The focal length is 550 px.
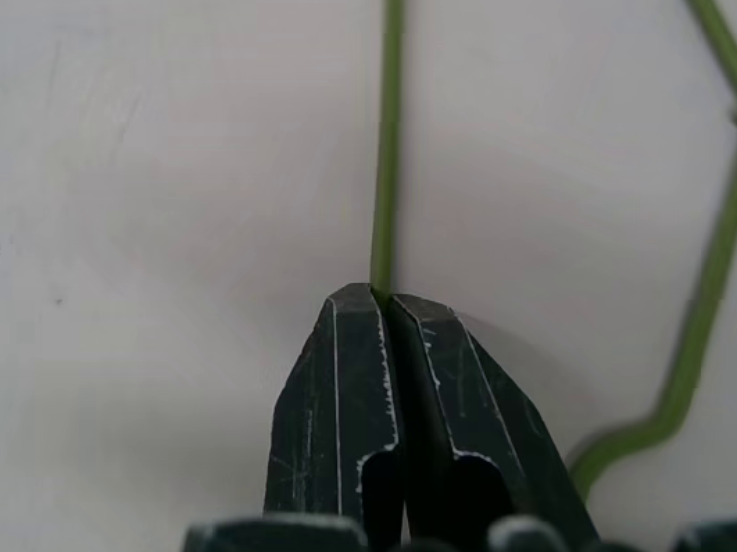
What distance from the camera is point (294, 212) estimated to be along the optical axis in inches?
4.35

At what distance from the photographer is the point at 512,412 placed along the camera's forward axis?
0.216ft

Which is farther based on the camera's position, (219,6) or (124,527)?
(219,6)

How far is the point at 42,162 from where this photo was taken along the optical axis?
0.114 m

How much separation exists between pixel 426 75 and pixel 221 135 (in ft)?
0.151

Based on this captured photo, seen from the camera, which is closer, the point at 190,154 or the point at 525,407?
the point at 525,407

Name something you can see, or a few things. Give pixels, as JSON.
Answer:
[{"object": "wire hanger", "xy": [387, 110]}]

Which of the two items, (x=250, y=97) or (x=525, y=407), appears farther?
(x=250, y=97)

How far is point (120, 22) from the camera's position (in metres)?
0.125

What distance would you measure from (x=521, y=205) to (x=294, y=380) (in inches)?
2.46

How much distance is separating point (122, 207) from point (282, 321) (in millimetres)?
42

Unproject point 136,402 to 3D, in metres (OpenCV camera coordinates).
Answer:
(-0.043, 0.024, 0.099)

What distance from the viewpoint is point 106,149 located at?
0.380 ft

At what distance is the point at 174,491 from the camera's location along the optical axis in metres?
0.095

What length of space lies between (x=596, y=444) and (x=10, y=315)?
11.1cm

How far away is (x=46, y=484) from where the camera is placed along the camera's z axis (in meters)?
0.095

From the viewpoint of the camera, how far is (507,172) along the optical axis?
0.369 feet

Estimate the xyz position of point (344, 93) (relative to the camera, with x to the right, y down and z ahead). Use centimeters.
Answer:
(-0.5, -3.9, 11.7)
